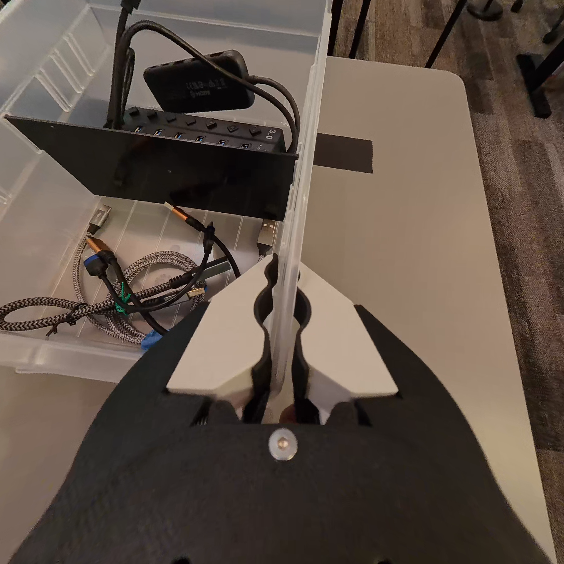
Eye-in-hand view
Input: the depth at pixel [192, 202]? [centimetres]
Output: 21.4
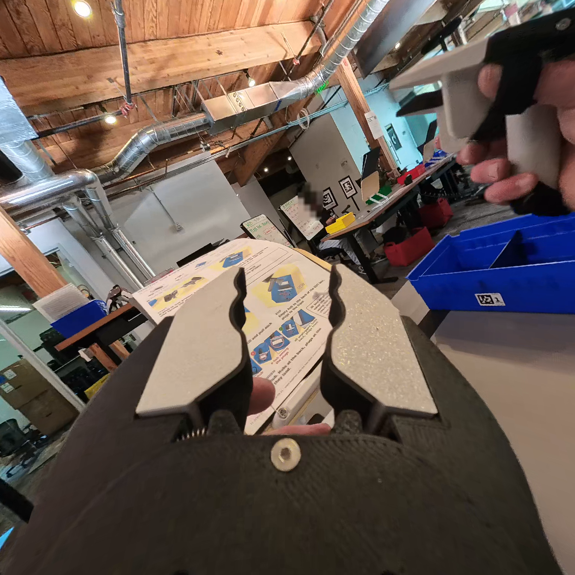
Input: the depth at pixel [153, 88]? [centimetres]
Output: 261.0
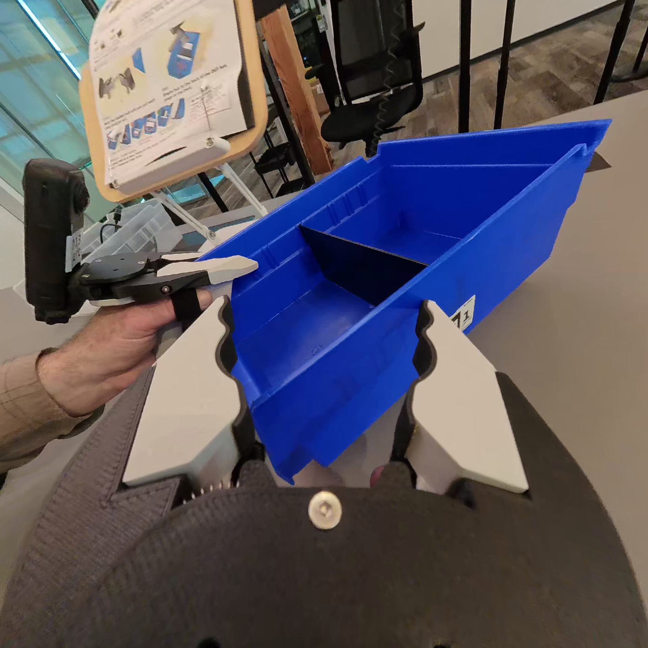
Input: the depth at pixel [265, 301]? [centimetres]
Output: 31.2
